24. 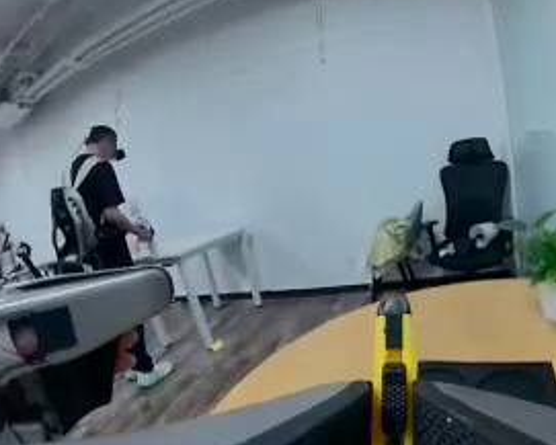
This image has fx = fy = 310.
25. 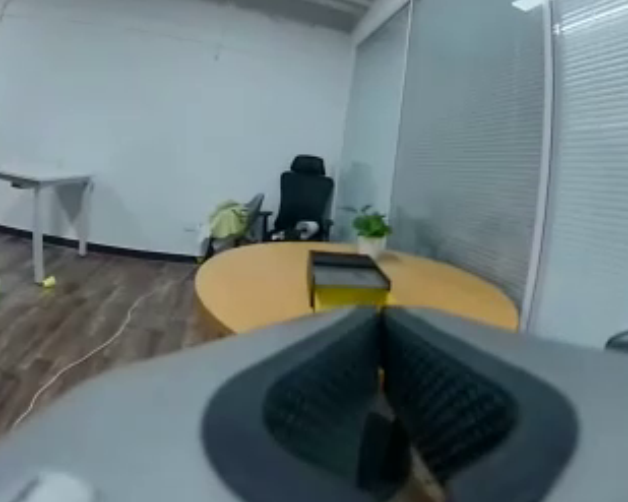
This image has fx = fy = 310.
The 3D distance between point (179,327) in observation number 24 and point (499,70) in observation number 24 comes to 337 cm.
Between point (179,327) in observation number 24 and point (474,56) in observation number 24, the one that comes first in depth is point (474,56) in observation number 24.
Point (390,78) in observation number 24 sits 215 cm from the camera.
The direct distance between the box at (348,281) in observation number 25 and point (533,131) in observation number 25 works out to 81 cm.
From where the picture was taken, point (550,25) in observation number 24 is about 80 cm away.
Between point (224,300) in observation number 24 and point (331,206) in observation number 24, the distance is 155 cm.
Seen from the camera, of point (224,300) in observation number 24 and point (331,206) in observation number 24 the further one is point (224,300) in observation number 24.
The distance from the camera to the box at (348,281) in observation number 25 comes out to 81 cm.
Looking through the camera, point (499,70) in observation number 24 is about 164 cm away.
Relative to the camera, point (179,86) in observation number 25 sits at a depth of 253 cm.
